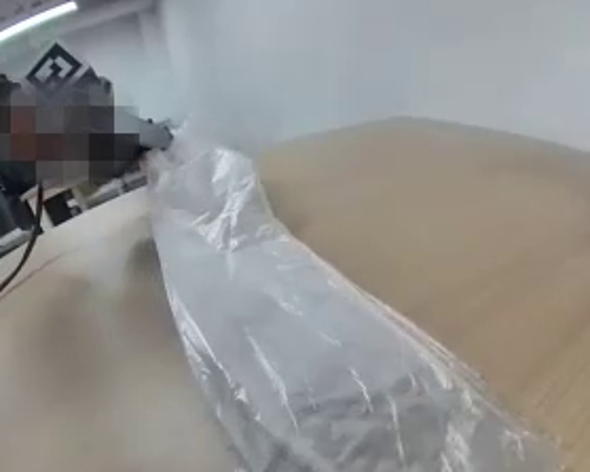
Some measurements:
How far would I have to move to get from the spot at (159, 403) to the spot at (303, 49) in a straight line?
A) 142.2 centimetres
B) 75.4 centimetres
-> A)
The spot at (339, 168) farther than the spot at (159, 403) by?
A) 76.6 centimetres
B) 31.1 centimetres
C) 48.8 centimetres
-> B)
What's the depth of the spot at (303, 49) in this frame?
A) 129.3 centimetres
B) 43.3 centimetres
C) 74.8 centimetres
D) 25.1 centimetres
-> A)
